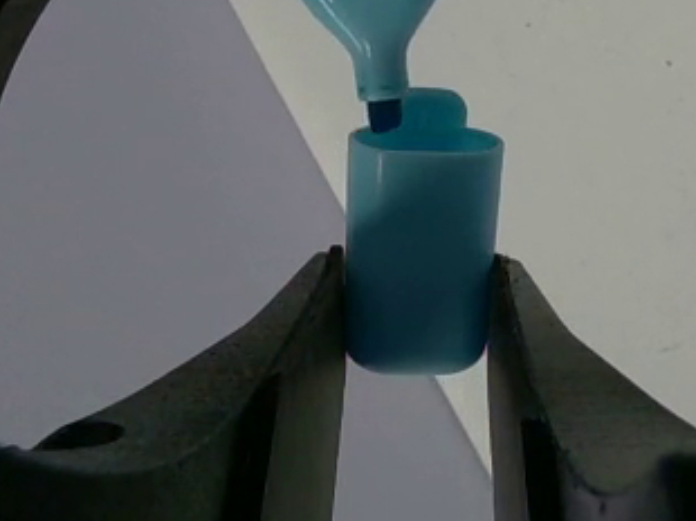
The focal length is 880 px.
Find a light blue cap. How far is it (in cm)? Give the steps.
Position in the image: (423, 185)
Edges: (417, 374), (427, 91)
Size in the image = √((427 - 417)² + (374 - 91)²) = 283 px
Actual size ≈ 4.4 cm
Distance from the camera = focal length · actual size / size in the image = 880 · 4.4 / 283 = 13.7 cm
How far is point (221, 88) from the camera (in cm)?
71.5
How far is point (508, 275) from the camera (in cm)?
13.1
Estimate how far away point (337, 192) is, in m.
0.723
